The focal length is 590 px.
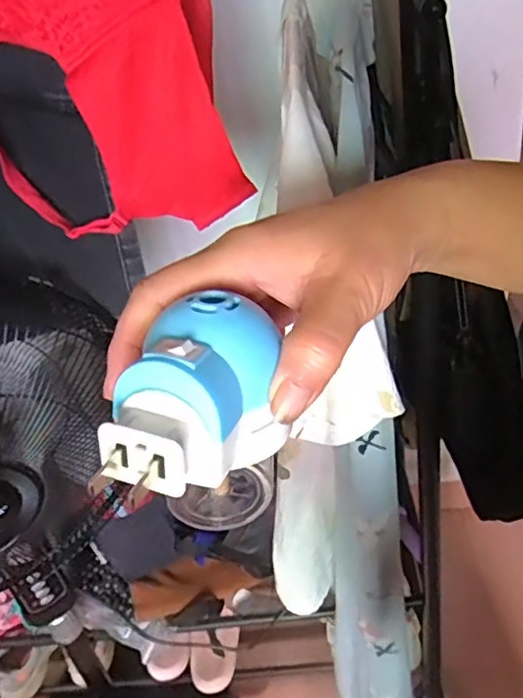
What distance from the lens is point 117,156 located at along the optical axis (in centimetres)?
52.5

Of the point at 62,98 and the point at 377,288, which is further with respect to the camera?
the point at 62,98

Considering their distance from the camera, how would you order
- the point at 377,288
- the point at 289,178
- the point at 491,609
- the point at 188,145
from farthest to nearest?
the point at 491,609 > the point at 188,145 > the point at 289,178 > the point at 377,288

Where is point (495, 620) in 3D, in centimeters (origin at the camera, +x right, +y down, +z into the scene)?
(52.5, 60.3, 132.9)

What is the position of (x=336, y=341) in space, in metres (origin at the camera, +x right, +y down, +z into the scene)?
(0.026, -0.003, 0.200)

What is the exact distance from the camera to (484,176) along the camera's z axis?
24.8cm

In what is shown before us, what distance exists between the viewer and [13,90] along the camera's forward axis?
0.516 metres

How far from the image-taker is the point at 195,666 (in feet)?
4.095

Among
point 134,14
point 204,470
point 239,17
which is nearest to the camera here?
point 204,470

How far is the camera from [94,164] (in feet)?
1.763

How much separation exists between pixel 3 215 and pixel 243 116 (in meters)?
0.591

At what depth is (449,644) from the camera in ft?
4.308

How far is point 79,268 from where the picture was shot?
618 mm

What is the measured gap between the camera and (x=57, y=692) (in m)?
1.345

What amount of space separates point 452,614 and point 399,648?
0.824 metres

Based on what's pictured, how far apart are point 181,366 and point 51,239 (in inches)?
18.80

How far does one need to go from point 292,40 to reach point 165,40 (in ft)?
0.465

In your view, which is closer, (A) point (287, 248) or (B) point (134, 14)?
(A) point (287, 248)

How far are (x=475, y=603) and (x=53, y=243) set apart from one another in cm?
125.0

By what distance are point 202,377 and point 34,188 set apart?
456 mm

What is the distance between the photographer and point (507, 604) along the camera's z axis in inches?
53.15

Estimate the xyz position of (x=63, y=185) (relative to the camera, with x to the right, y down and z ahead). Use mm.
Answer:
(-187, -156, 559)
